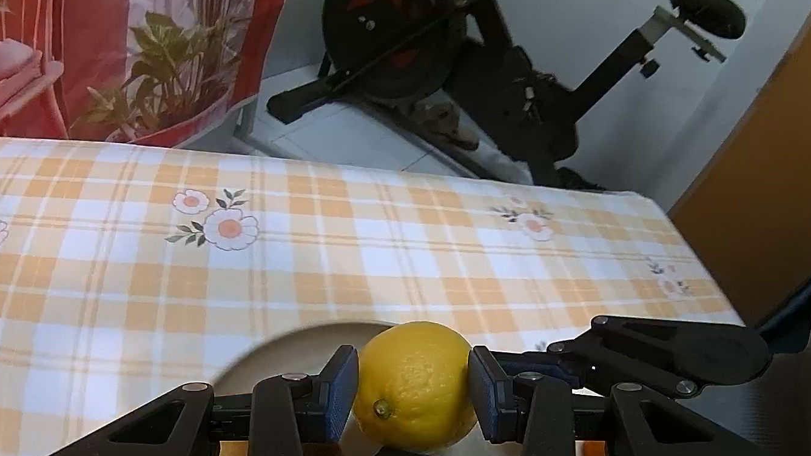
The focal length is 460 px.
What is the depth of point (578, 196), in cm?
49.7
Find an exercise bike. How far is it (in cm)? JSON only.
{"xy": [397, 7], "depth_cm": 111.2}
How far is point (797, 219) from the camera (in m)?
0.61
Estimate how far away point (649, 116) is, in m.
1.19
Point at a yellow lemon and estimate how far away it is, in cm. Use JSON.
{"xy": [411, 399], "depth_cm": 13.8}
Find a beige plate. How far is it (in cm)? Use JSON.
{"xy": [306, 349], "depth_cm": 22.8}
